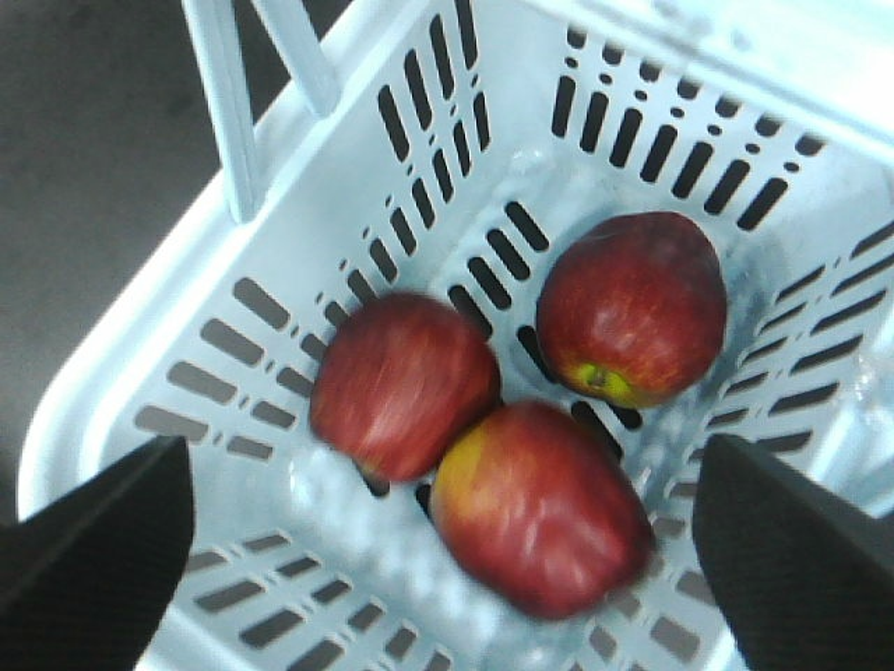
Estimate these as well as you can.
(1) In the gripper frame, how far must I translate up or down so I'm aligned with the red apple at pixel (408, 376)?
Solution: down by 4.9 cm
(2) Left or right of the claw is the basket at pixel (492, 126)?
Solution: right
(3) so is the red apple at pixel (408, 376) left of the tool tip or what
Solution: yep
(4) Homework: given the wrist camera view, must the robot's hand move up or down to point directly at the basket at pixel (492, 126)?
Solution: up
